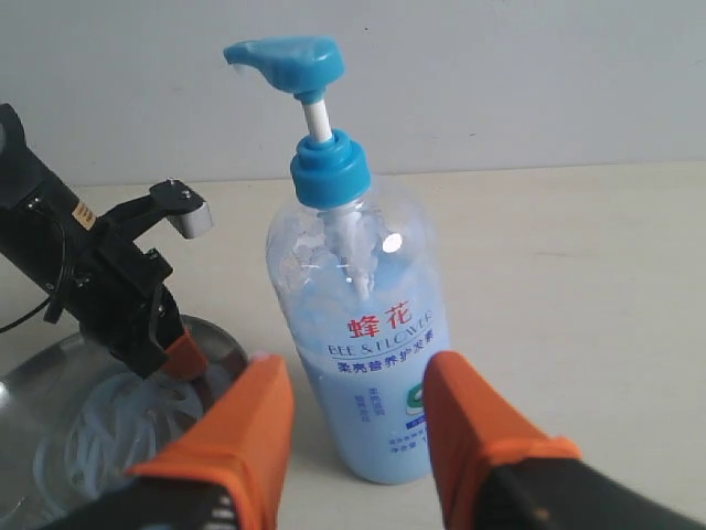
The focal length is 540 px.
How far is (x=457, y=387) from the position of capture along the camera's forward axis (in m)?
0.092

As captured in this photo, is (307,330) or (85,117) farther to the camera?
(85,117)

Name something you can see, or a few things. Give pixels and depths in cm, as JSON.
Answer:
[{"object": "bottle", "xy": [360, 321], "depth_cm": 25.0}]

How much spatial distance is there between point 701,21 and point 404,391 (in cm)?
39.9

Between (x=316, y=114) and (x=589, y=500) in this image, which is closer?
(x=589, y=500)

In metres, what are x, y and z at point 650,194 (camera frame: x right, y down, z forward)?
(0.273, -0.045, 0.501)

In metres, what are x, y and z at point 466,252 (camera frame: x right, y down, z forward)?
(0.104, 0.007, 0.491)

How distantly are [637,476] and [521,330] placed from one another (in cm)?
12.3

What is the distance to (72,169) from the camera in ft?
2.380

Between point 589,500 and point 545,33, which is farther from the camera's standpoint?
point 545,33

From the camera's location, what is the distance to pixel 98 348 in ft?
1.503

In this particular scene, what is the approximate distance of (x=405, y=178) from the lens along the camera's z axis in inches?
23.91

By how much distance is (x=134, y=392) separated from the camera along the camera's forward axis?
422 millimetres

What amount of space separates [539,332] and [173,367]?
0.269 metres

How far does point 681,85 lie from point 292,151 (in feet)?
1.267

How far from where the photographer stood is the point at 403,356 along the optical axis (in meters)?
0.268

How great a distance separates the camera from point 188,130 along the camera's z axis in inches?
25.16

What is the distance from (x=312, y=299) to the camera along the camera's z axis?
0.254 meters
